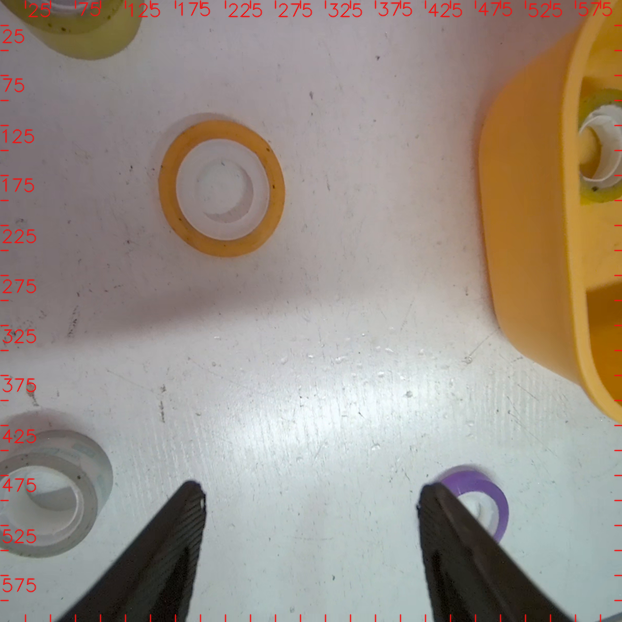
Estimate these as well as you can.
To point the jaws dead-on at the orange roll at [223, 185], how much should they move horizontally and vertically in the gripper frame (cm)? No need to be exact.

left: 4 centimetres / up: 6 centimetres

